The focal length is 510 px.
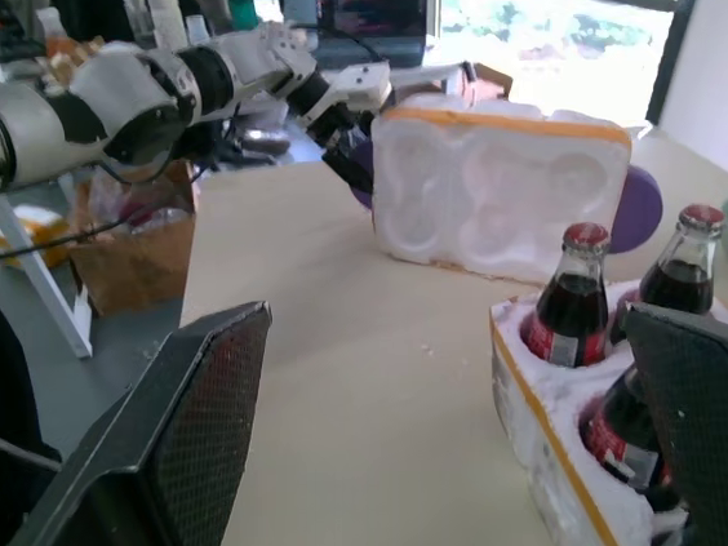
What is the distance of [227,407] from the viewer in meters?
0.078

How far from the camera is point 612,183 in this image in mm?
483

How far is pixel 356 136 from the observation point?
21.48 inches

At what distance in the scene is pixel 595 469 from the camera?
281mm

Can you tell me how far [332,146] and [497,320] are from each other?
27.0 cm

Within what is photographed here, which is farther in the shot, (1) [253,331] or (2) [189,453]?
(1) [253,331]

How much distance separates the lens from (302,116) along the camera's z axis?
53.0 cm

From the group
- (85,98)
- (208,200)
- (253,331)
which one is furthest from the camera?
(208,200)

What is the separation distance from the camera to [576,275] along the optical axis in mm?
325

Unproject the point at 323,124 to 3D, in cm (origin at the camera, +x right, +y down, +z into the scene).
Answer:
(-4.2, -15.5, 53.4)

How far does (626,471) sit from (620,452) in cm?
1.2

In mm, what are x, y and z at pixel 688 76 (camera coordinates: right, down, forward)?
(638, -386, 986)

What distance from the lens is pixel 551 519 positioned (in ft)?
1.080

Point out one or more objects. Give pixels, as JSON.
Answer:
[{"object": "worktop", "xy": [355, 402]}, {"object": "monitor", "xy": [373, 0]}]

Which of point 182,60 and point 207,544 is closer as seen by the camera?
point 207,544

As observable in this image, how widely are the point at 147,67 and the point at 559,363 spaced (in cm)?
37.2

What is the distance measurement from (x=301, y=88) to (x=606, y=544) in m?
0.451

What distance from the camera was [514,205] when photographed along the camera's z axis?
522 mm
